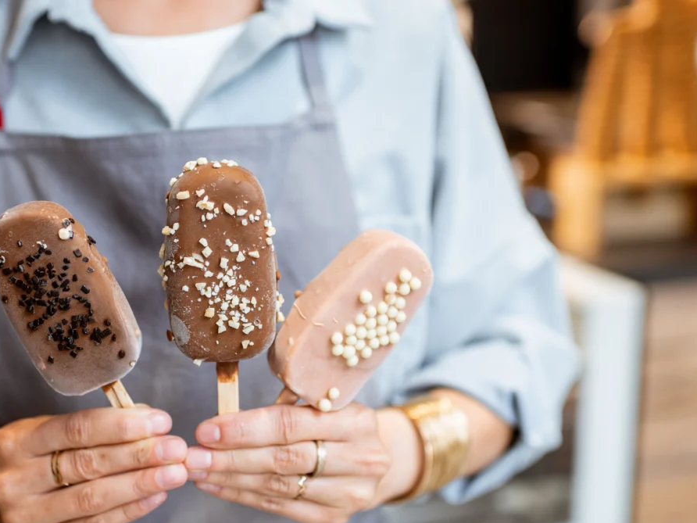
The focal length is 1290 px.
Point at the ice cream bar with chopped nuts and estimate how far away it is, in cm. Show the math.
Pixel: (220, 269)
Edges: (212, 161), (229, 410)
Size in pixels = sqrt((229 - 212)^2 + (410 - 161)^2) = 250 px
Real size: about 13.8 cm
Depth = focal length * real size / size in pixels = 1290 * 13.8 / 250 = 71.2 cm
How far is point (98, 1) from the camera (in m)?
0.867
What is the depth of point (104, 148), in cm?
82.3
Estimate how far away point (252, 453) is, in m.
0.733
